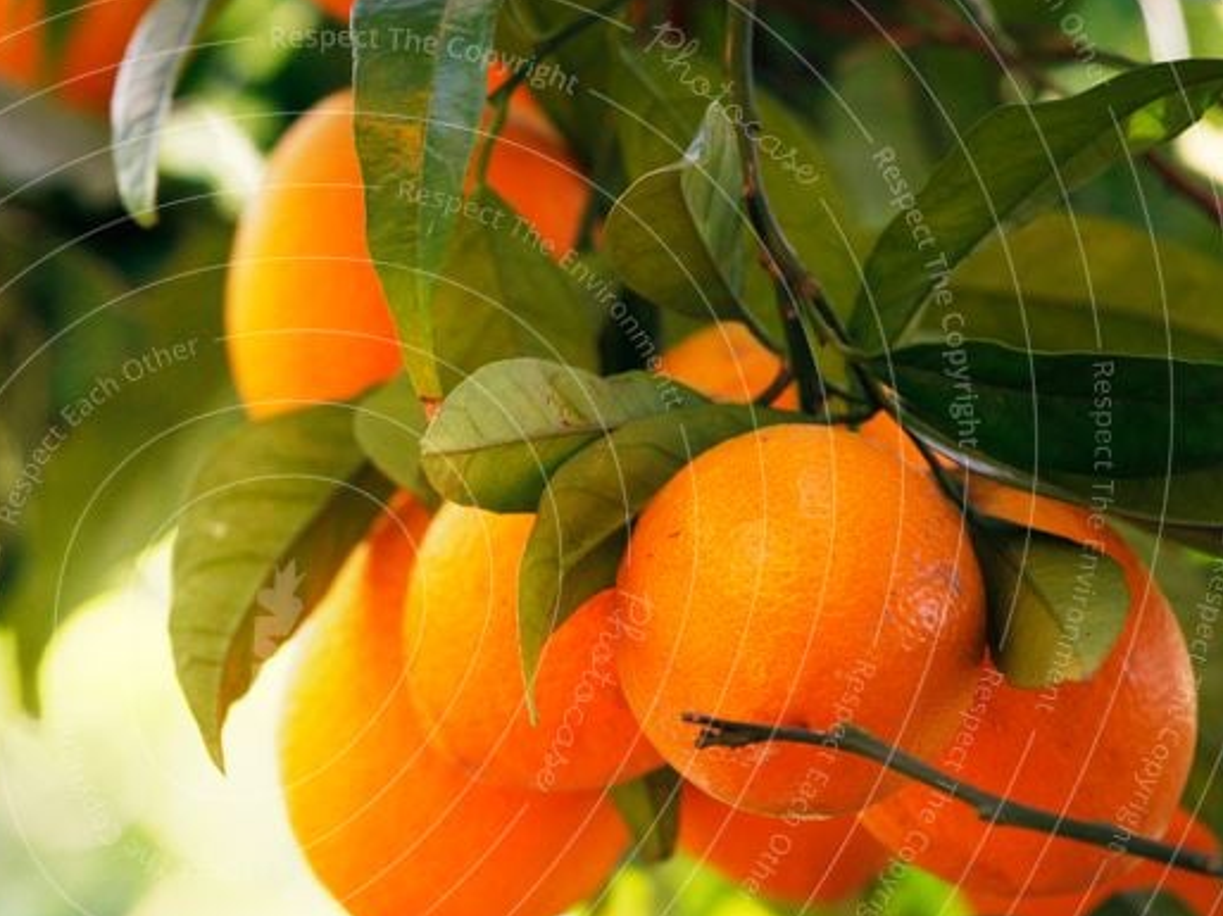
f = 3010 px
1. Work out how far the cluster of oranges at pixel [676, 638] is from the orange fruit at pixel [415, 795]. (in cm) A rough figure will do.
~7 centimeters
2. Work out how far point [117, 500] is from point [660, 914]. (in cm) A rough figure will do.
~16 centimeters
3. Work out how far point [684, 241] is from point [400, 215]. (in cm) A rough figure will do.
~5 centimeters
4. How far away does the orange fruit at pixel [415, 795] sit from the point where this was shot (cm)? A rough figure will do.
~54 centimeters
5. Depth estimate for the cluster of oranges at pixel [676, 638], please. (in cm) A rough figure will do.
~49 centimeters
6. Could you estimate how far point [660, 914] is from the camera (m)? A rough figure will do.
~0.71 meters
